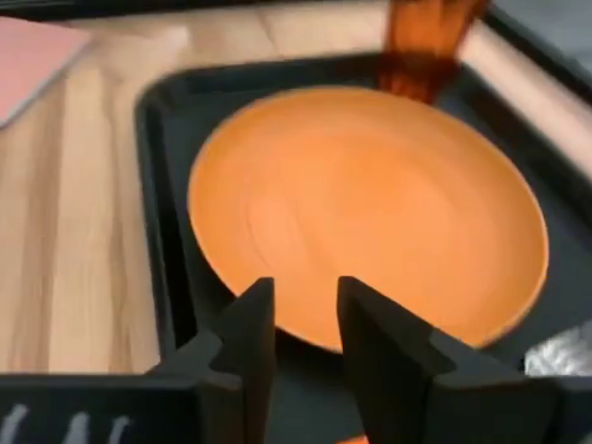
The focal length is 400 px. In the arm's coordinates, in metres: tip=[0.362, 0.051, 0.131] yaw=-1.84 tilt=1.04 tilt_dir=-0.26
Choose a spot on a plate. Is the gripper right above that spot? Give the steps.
Plate: pixel (350, 185)
Where the gripper would land: (289, 419)
Gap right in the image ≈ 0.057 m
Gap up in the image ≈ 0.178 m
Image right, in the arm's axes = (cos(yaw), sin(yaw)) = (cos(-1.84), sin(-1.84)) = (-0.266, -0.964)
Image up, in the arm's axes = (-sin(yaw), cos(yaw)) = (0.964, -0.266)
Move = gap right × image right + gap up × image up = 0.057 × (-0.266, -0.964) + 0.178 × (0.964, -0.266) = (0.156, -0.102) m
New position = tip + move = (0.362, 0.051) + (0.156, -0.102) = (0.518, -0.051) m
Distance to move = √(0.156² + (-0.102)²) = 0.186 m
Lined up (within 0.02 m)? 0.186 ≥ 0.02, so no
